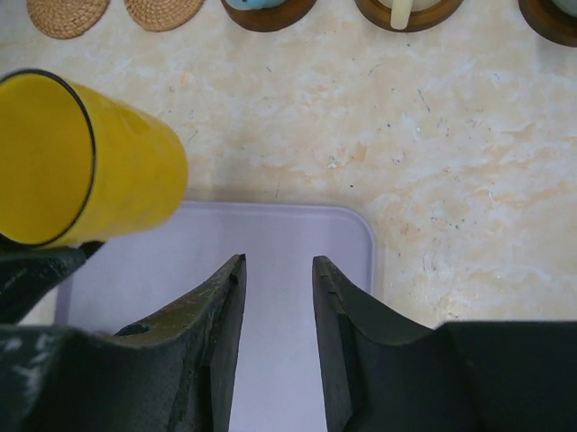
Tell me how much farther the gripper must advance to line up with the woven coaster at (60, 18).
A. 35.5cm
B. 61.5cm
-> A
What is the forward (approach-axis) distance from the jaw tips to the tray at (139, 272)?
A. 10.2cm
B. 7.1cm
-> A
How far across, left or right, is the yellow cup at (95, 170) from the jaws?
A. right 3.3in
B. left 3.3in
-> B
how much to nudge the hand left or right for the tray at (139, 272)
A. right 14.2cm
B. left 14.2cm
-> B
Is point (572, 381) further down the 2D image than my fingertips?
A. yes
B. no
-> A
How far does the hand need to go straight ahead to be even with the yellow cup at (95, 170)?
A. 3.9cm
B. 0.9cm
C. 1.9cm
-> A
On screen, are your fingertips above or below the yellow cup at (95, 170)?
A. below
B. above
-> A
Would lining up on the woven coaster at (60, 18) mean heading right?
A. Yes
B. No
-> B
